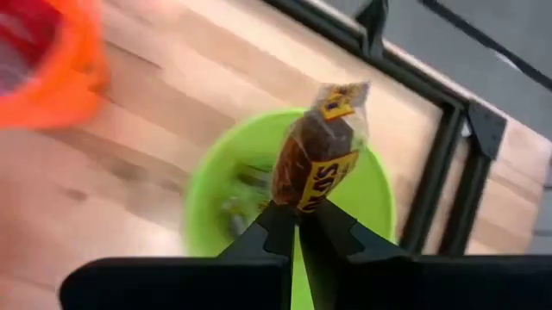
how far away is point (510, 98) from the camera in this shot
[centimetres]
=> Approximately 151.5 centimetres.
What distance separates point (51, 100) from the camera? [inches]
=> Approximately 7.1 inches.
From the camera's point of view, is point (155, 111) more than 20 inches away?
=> No.
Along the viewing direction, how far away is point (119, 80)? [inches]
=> Approximately 11.1 inches.
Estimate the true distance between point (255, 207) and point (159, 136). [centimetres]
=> Approximately 12.2 centimetres.
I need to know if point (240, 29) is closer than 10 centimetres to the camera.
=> No.
